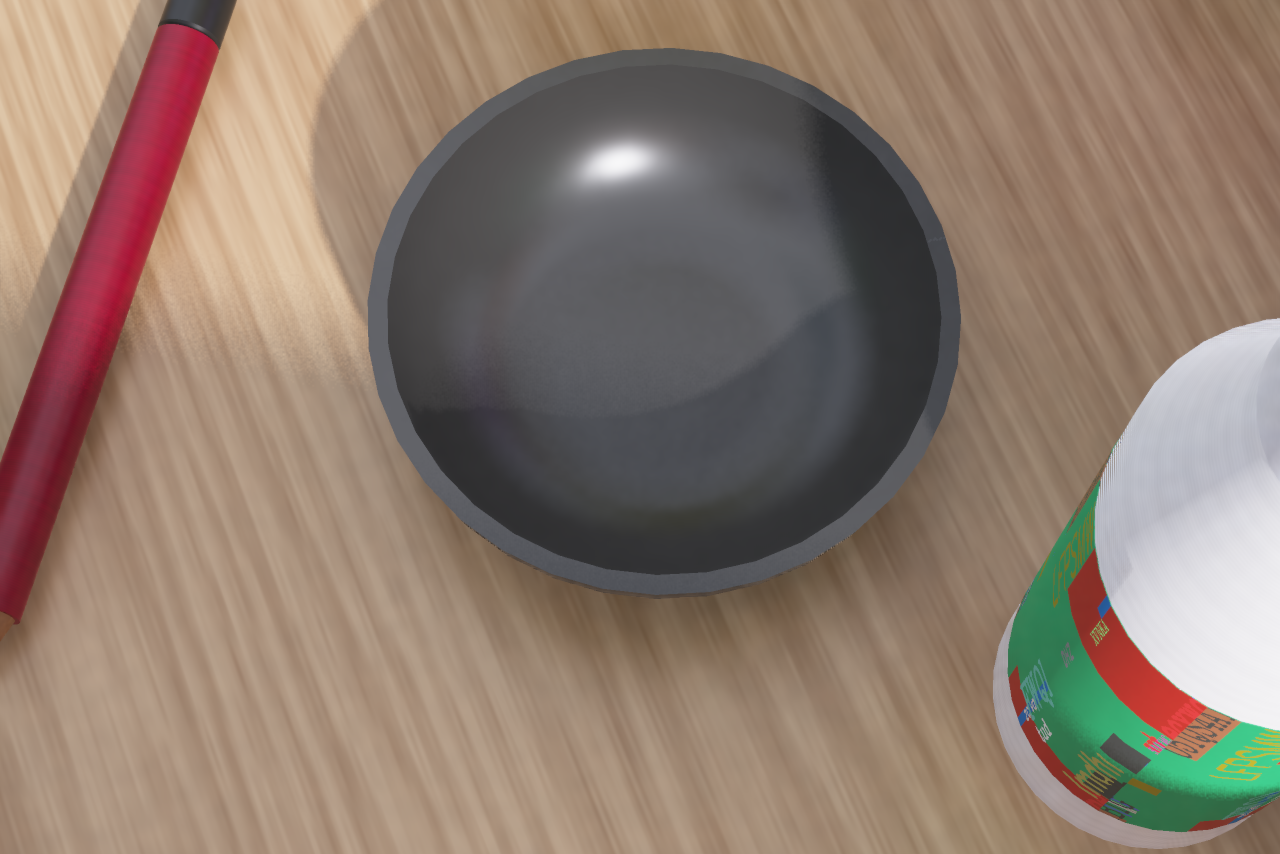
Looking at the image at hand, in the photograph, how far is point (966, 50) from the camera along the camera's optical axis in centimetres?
38.4

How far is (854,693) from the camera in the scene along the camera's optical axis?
1.131 ft

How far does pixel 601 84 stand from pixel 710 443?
6.0 centimetres

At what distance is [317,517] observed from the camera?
0.354 meters

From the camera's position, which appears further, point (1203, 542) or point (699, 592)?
point (699, 592)

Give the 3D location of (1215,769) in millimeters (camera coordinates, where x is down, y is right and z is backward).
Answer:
(43, 73, -284)

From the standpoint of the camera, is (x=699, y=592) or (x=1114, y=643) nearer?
(x=1114, y=643)

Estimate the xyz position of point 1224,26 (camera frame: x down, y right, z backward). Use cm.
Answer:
(-6.9, 10.1, -38.6)

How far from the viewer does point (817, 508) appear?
13.47 inches

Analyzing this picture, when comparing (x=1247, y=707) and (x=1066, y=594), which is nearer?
(x=1247, y=707)

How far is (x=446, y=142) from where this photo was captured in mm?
348

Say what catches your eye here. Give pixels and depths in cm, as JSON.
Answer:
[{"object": "bowl", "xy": [664, 322], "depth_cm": 36.2}]

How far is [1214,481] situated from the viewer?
0.240 m

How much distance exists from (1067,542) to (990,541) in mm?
64

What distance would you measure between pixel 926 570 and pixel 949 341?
38mm

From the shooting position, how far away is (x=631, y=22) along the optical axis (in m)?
0.385

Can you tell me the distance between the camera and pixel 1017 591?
350 millimetres

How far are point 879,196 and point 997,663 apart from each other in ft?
0.247
